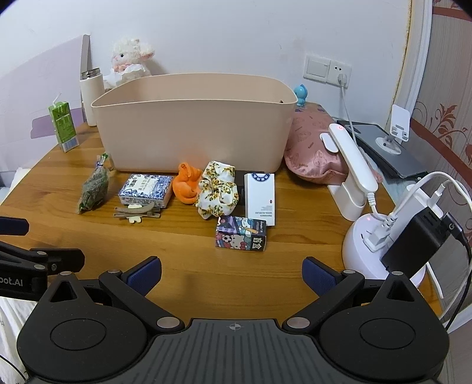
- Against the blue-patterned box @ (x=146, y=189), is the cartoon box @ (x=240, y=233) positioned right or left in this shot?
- right
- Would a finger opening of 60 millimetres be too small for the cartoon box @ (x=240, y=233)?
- no
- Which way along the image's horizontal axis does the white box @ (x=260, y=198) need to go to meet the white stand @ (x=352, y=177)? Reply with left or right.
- right
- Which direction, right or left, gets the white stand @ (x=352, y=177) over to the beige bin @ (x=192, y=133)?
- left
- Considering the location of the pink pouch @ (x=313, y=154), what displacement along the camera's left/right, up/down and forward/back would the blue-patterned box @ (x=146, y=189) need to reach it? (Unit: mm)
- 221 millimetres to the right, then 54 millimetres up, then 36 millimetres forward
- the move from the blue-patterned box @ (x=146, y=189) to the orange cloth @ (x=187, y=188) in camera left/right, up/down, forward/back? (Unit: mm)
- 52 millimetres to the right, then 2 millimetres up, then 10 millimetres forward
